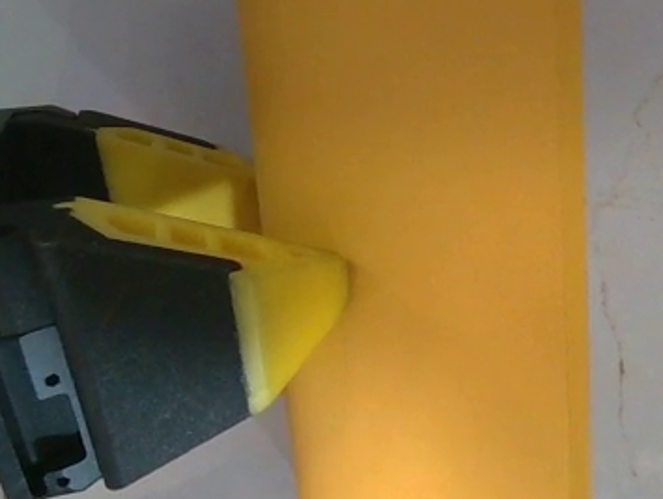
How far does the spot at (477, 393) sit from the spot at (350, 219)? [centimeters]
5.5 cm
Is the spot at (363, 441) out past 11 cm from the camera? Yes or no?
Yes
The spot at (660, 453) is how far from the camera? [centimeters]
14.0 cm
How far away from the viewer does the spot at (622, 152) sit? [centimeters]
13.6 cm
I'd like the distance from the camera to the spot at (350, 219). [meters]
0.192 m
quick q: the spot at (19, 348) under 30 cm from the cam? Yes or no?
Yes
